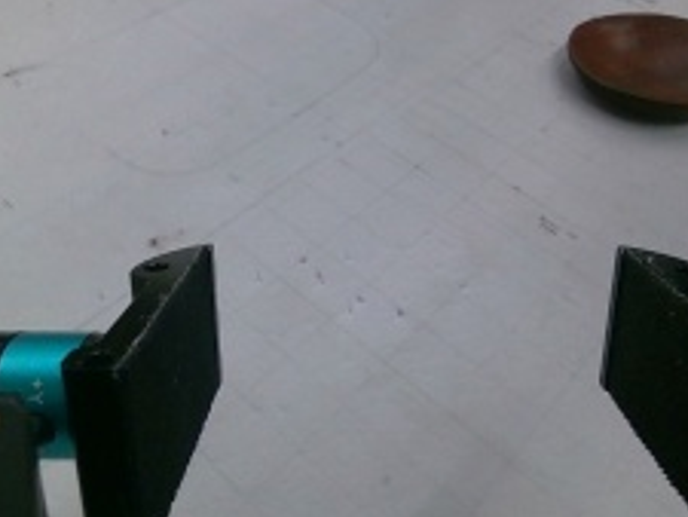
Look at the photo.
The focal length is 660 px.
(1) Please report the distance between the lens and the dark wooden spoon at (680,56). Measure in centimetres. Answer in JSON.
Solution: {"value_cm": 32.5}
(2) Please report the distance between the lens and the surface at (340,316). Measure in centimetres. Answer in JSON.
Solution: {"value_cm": 22.3}
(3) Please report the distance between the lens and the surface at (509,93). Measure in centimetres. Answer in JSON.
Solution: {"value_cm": 31.2}
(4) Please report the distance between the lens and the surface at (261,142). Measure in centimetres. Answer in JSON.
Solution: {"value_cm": 27.5}
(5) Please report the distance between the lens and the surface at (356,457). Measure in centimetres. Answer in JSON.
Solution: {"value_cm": 19.2}
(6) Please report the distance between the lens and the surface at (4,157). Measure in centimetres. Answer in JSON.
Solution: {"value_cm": 25.7}
